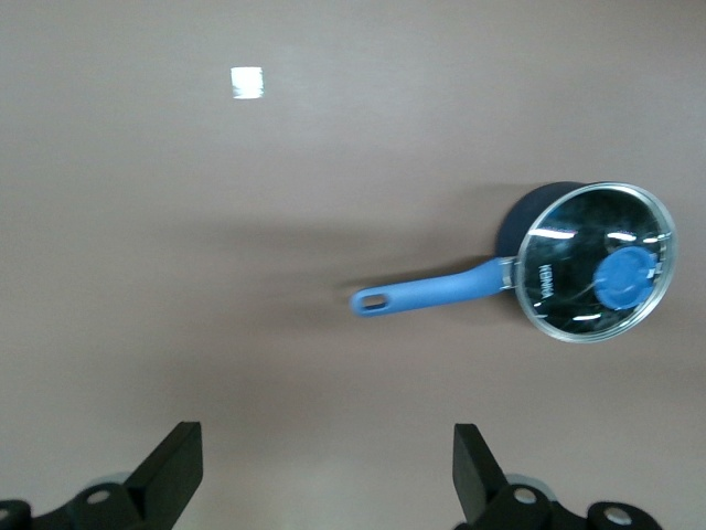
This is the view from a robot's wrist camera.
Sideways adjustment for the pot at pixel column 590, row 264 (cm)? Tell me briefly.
That's 24.8cm to the right.
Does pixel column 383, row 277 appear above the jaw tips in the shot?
Yes.
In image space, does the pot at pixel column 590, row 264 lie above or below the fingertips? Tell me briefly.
In the image, the pot at pixel column 590, row 264 is above the fingertips.
